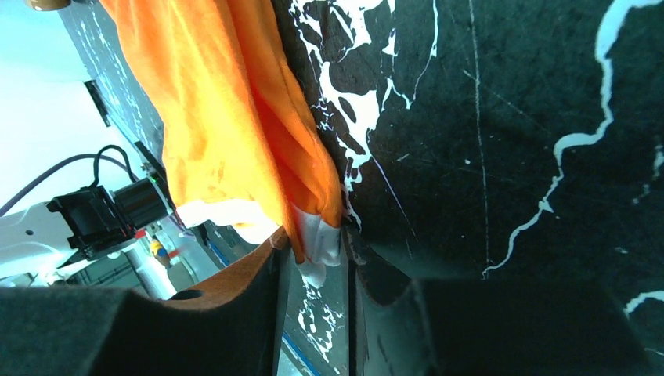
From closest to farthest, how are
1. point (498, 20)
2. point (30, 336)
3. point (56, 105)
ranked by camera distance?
point (30, 336) → point (498, 20) → point (56, 105)

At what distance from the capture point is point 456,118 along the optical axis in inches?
3.35

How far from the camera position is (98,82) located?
533 millimetres

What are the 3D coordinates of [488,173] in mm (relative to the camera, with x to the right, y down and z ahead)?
(40, -5, 85)

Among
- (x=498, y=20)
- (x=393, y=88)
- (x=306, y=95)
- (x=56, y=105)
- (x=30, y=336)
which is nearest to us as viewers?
(x=30, y=336)

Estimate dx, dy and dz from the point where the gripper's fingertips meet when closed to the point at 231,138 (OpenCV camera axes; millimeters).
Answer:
(-38, -42, 3)

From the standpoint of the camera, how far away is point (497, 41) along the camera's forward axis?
0.070m

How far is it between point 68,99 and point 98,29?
343 mm

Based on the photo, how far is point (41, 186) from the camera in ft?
2.142

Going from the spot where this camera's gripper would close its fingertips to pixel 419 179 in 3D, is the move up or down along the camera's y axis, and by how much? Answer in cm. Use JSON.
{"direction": "up", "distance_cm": 2.1}

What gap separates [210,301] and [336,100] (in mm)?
78

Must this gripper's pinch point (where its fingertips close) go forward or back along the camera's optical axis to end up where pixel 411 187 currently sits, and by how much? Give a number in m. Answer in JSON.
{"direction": "back", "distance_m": 0.040}

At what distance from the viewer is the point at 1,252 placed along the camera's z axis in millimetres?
330

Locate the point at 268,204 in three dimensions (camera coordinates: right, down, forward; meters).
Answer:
(-0.028, 0.006, 0.150)

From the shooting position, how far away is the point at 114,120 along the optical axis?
602 mm

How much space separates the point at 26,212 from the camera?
356 millimetres

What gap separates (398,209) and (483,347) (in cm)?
9.0

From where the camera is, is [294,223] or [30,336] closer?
[30,336]

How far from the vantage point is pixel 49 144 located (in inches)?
24.54

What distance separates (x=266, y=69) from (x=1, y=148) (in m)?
0.709

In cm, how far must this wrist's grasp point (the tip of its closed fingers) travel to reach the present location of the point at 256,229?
5.0

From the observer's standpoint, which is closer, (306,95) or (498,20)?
(498,20)

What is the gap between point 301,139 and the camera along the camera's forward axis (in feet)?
0.436

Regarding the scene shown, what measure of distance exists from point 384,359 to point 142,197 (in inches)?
18.69

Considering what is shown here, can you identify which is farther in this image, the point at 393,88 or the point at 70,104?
the point at 70,104

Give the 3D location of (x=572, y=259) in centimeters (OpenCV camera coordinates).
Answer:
(5.7, 1.6, 7.9)

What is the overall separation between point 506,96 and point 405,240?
6.5 cm
